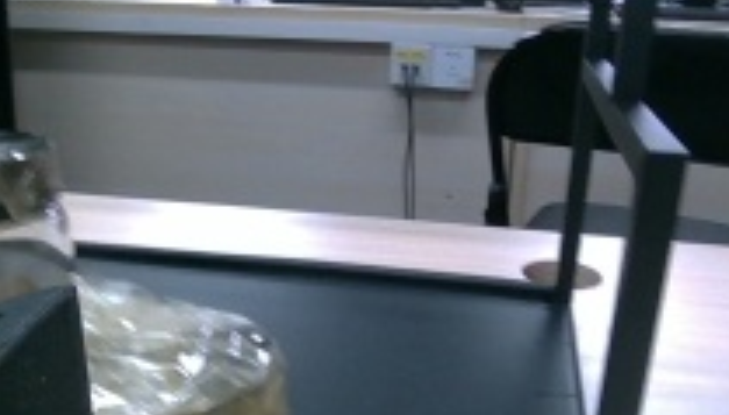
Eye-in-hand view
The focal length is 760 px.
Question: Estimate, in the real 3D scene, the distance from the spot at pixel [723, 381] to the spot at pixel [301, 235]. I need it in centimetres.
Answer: I get 31.6 centimetres.

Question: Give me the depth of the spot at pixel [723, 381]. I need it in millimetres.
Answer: About 404 millimetres from the camera.

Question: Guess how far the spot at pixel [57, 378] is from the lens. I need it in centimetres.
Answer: I'd estimate 8.6 centimetres.

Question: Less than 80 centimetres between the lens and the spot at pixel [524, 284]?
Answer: yes

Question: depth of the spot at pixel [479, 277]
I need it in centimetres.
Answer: 47.7 centimetres.

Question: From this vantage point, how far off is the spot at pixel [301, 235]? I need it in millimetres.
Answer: Close to 592 millimetres.

